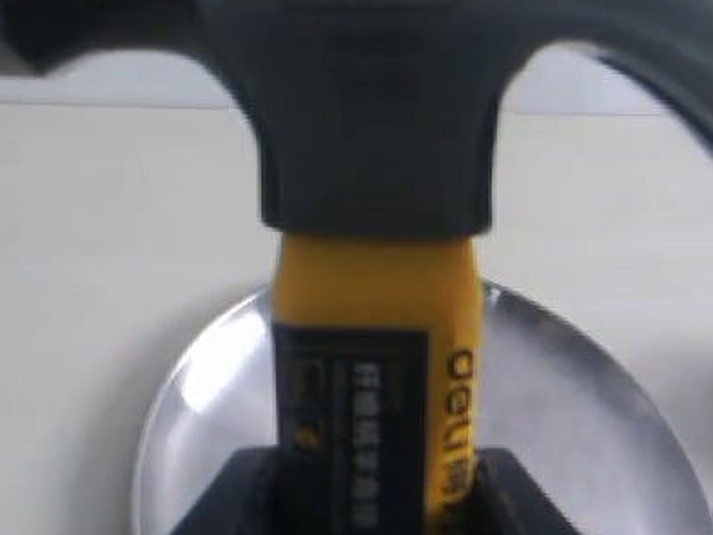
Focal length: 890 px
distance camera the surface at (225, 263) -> 46.4 centimeters from the camera.
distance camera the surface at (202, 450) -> 38.5 centimeters from the camera.
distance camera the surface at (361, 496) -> 9.5 centimeters from the camera.
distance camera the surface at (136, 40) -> 8.6 centimeters from the camera.
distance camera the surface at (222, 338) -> 42.8 centimeters from the camera.
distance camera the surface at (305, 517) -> 9.7 centimeters from the camera.
